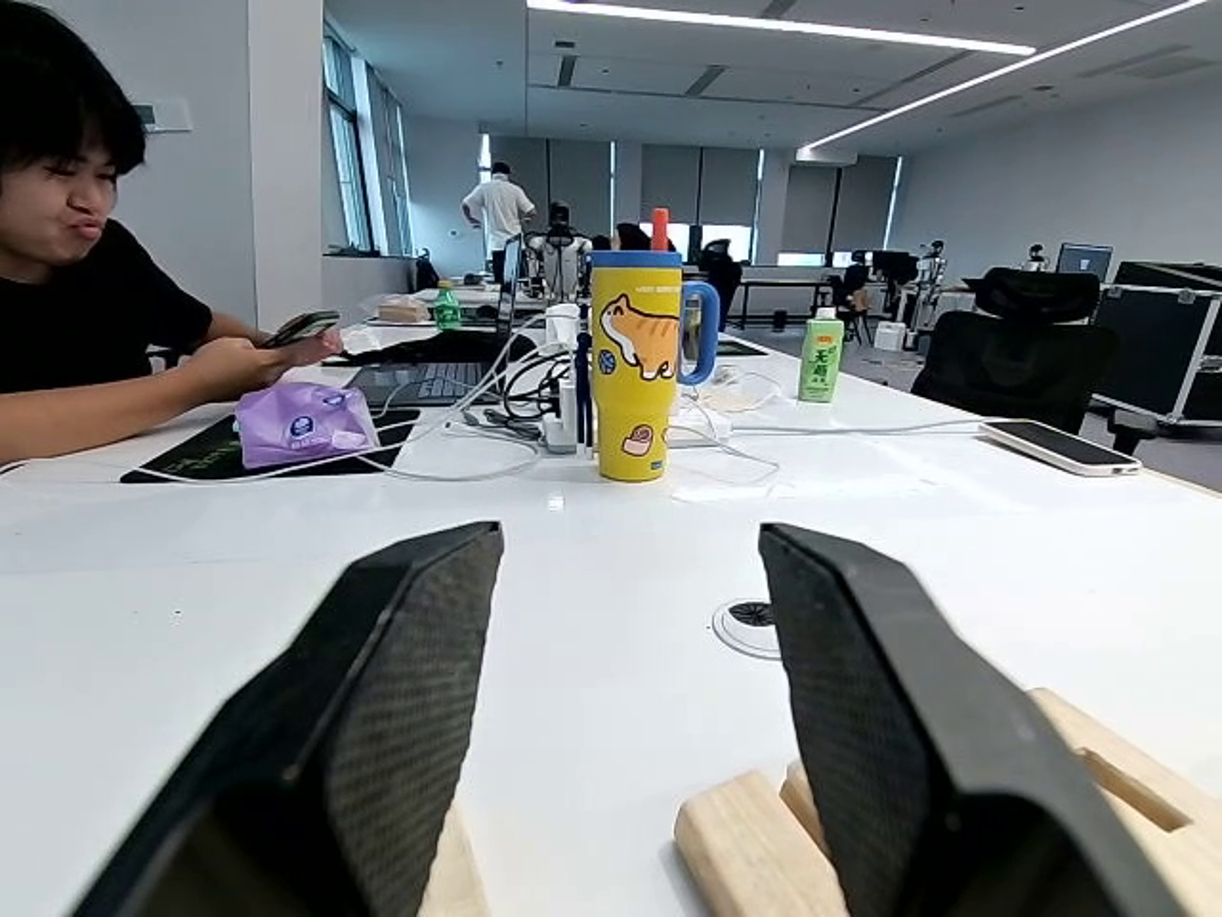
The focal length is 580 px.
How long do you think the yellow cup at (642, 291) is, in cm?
20.6 centimetres end to end.
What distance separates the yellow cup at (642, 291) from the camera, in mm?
Approximately 502 millimetres.
